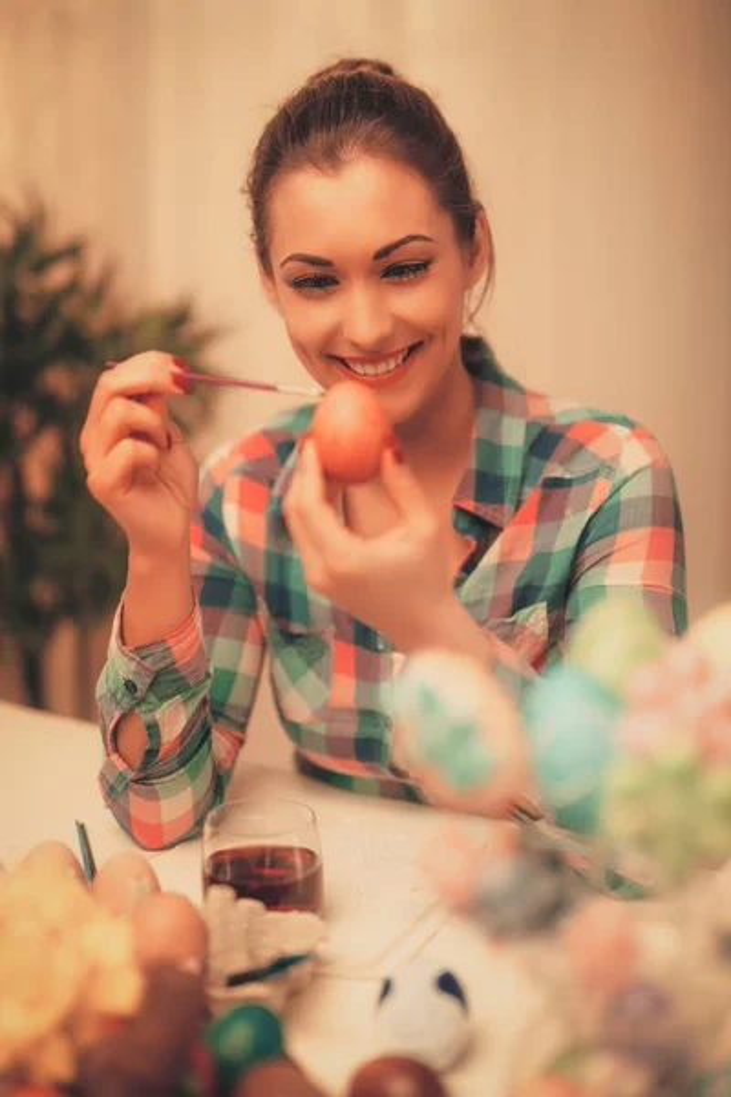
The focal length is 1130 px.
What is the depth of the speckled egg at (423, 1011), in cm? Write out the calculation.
Opposite edges: (437, 966), (437, 1073)
Real span ≈ 6.3 cm
Span in the image = 1073 − 966 = 107 px
Distance = focal length × real span ÷ span in the image = 1130 × 6.3 ÷ 107 = 66.5 cm
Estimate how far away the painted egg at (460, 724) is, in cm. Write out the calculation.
Opposite edges: (461, 656), (461, 813)
Real span ≈ 7.2 cm
Span in the image = 813 − 656 = 157 px
Distance = focal length × real span ÷ span in the image = 1130 × 7.2 ÷ 157 = 51.8 cm
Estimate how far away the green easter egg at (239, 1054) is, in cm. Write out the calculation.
Opposite edges: (230, 1009), (230, 1096)
Real span ≈ 4.6 cm
Span in the image = 1096 − 1009 = 87 px
Distance = focal length × real span ÷ span in the image = 1130 × 4.6 ÷ 87 = 59.7 cm
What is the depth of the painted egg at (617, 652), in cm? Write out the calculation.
Opposite edges: (642, 598), (577, 668)
Real span ≈ 4.5 cm
Span in the image = √((642 − 577)² + (668 − 598)²) = 96 px
Distance = focal length × real span ÷ span in the image = 1130 × 4.5 ÷ 96 = 53.0 cm
